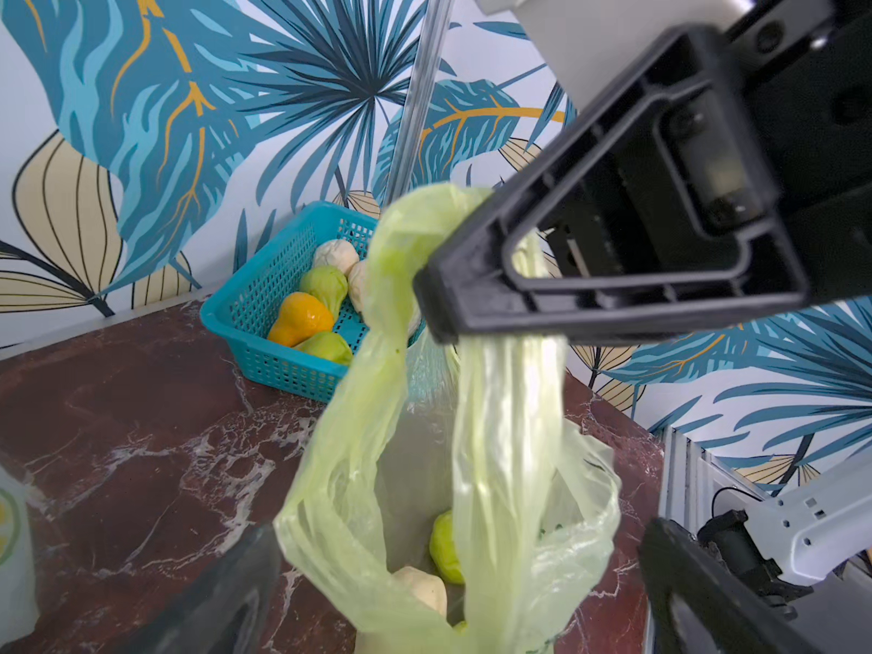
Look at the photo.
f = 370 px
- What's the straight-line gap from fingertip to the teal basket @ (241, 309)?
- approximately 0.447 m
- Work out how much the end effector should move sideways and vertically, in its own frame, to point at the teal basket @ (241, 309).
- left by 0.267 m, then down by 0.098 m
